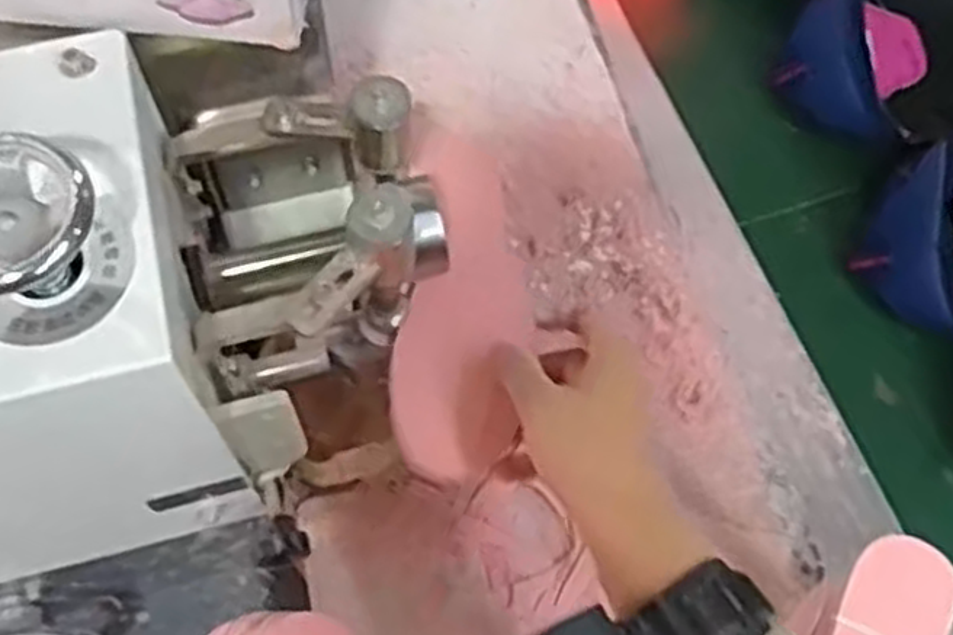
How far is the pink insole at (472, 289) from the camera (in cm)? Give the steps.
Edges: (472, 144), (434, 484)
True size ≈ 18.8 cm
Size in the image = √((472 − 434)² + (484 − 144)²) = 342 px
Focal length ≈ 1020 px
Depth = focal length × true size ÷ size in the image = 1020 × 18.8 ÷ 342 = 56.1 cm
